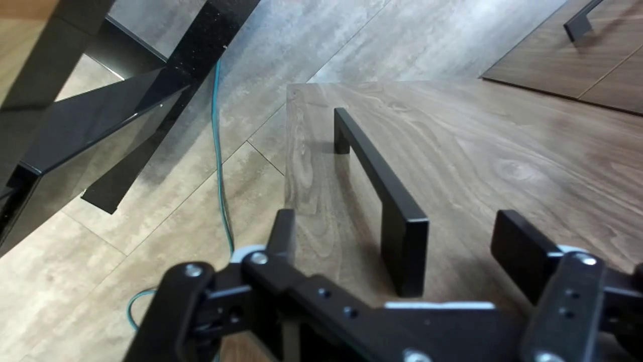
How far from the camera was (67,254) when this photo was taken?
94.7 cm

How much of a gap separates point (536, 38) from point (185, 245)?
94.9 cm

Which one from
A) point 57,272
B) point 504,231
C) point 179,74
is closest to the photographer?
point 504,231

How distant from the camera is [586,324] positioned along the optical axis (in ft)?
0.268

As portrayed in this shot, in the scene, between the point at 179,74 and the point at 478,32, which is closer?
the point at 179,74

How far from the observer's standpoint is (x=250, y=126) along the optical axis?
0.873m

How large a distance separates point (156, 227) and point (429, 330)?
3.193 feet

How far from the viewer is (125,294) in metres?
1.014

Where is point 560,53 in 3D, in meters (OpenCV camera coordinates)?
(0.415, -0.226, 0.647)

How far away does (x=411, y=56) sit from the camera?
854 millimetres

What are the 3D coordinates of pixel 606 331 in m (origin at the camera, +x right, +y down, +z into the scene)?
(0.089, 0.047, 0.116)

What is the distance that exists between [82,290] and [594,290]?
1179mm

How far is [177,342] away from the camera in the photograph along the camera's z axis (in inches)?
3.20

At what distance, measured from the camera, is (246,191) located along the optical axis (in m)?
0.935

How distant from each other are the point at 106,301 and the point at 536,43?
48.01 inches

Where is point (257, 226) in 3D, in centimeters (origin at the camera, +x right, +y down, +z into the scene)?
(-17.4, 11.6, 97.7)

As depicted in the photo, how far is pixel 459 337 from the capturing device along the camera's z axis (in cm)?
8.6

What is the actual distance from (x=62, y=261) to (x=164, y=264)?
0.248 meters

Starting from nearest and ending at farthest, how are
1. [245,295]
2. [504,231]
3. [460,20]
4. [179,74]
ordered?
[245,295] → [504,231] → [179,74] → [460,20]

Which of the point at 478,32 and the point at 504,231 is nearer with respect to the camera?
the point at 504,231

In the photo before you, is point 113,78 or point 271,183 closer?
point 113,78

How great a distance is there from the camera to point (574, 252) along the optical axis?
0.122 meters

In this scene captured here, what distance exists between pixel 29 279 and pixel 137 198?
0.375m
